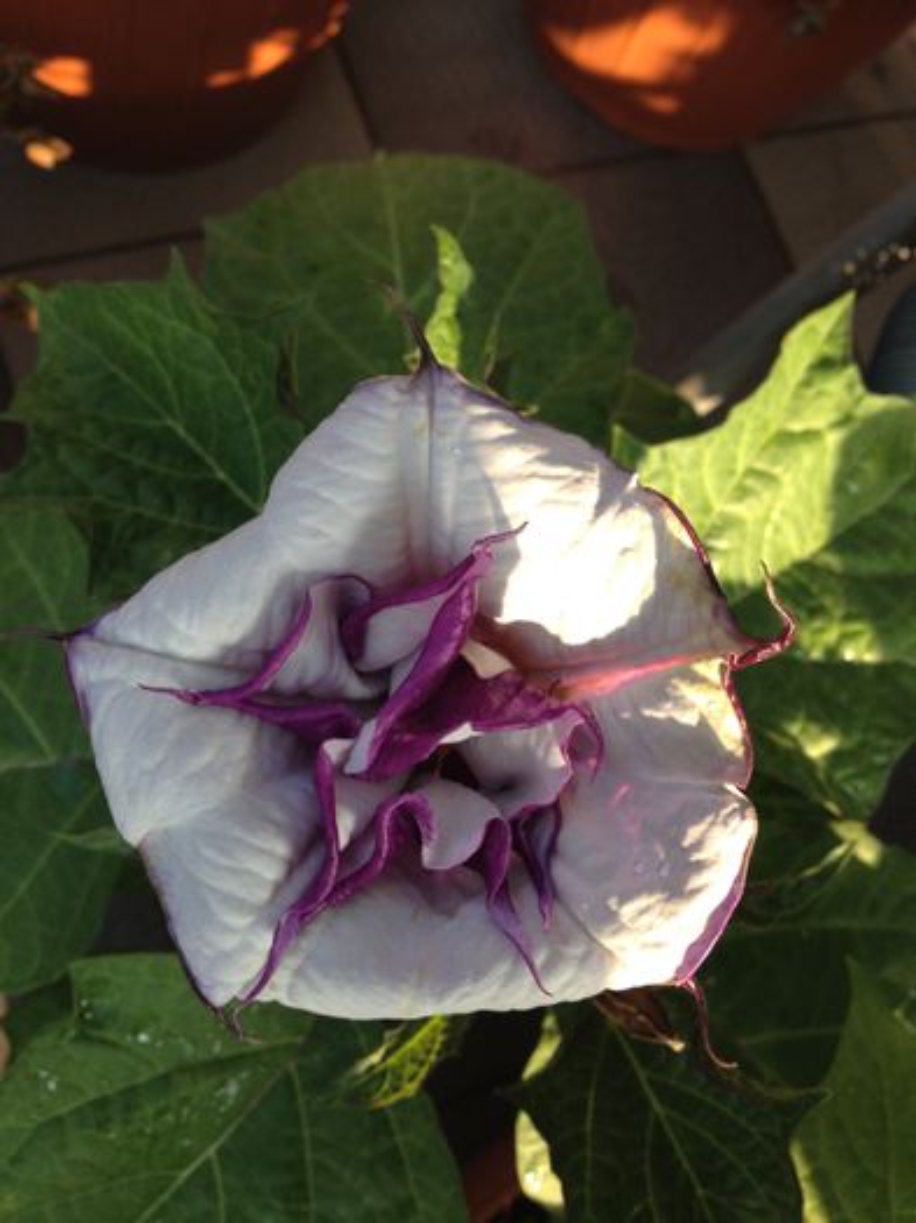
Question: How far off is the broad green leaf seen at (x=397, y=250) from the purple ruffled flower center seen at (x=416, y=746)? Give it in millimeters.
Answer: 202 millimeters.

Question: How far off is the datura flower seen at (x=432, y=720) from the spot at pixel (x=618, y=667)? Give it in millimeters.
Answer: 31 millimeters.

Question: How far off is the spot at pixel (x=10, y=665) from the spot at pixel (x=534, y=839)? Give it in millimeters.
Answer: 159 millimeters.

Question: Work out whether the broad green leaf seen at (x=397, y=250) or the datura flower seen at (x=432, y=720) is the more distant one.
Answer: The broad green leaf.

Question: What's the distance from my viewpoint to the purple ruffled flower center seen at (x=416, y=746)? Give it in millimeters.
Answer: 346 millimeters.

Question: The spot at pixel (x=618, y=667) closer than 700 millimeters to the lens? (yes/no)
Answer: Yes.

